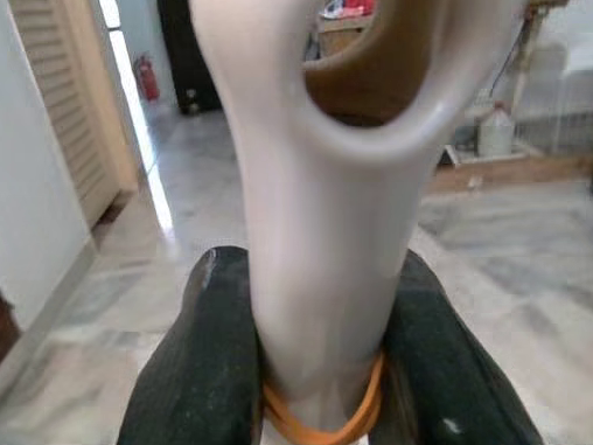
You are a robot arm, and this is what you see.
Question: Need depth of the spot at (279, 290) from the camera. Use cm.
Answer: 6.2 centimetres

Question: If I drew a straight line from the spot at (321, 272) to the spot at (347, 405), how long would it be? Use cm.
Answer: 2.6 centimetres

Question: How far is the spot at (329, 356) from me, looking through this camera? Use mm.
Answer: 66 millimetres

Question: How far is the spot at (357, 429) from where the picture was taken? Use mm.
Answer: 71 millimetres

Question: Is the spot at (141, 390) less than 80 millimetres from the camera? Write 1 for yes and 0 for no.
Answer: 1

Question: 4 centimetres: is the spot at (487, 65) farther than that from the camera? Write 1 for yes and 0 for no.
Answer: 1

